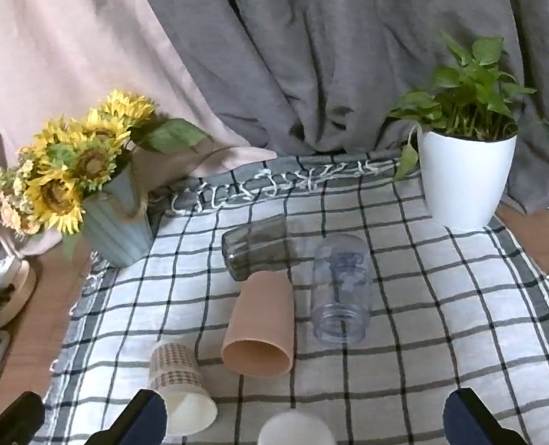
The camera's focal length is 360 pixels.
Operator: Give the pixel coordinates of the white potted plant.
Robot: (466, 162)
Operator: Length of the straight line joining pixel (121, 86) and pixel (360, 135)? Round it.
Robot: Pixel (121, 86) and pixel (360, 135) are 41 centimeters apart.
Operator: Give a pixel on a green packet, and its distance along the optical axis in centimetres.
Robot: I don't see a green packet.
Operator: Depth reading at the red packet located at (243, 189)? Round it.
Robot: This image doesn't seem to have a red packet in it.
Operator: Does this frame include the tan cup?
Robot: Yes
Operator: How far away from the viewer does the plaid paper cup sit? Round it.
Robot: The camera depth at the plaid paper cup is 31 centimeters.
